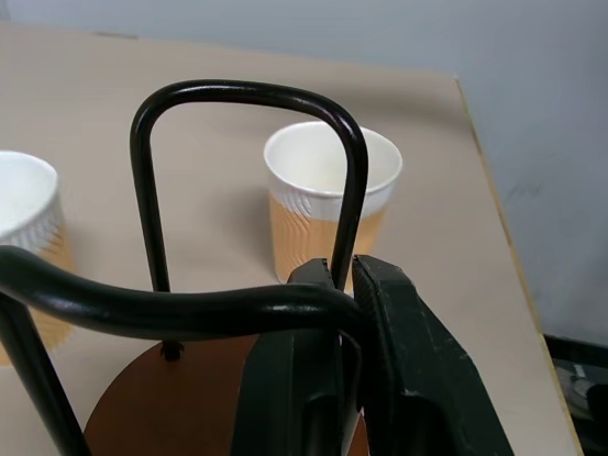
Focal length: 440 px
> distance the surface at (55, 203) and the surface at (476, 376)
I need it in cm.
The distance of the surface at (55, 203) from the surface at (476, 376) is about 19.9 cm.
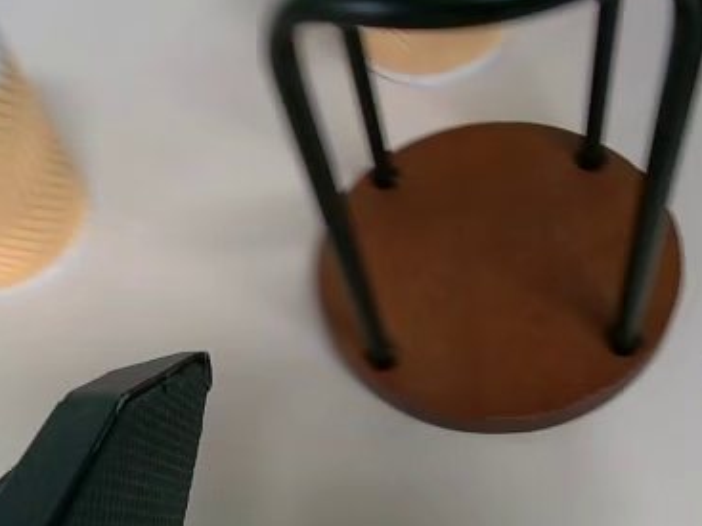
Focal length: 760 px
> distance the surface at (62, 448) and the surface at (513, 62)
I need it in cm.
The distance of the surface at (62, 448) from the surface at (513, 62) is about 24.8 cm.
